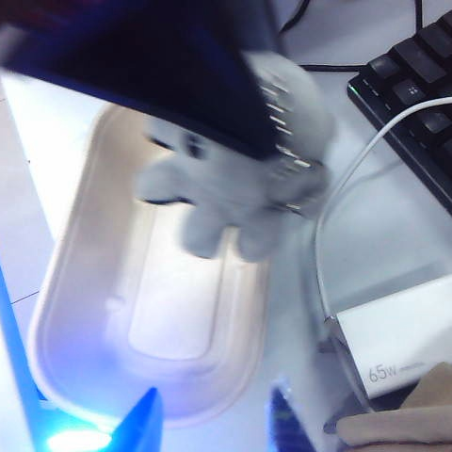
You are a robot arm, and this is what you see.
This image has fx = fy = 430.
Q: If I wanted my jaws lined up with the paper lunch box at (54, 311), how far would I slide sideways? Tell me briefly.
A: 3.7 inches to the left, more or less.
Q: Would the hand remain short of the octopus at (230, 180) following a 2 inches forward move along its axis? Reply YES or NO.
A: YES
Q: If I want the jaws centered on the octopus at (230, 180) vertically in the wrist view, how far up or down do I go? Tell me briefly.
A: 0.7 inches up in the tool frame.
Q: What advance is still needed to bring the fingertips level with the paper lunch box at (54, 311)? Tell me briefly.
A: It's 3.9 inches.
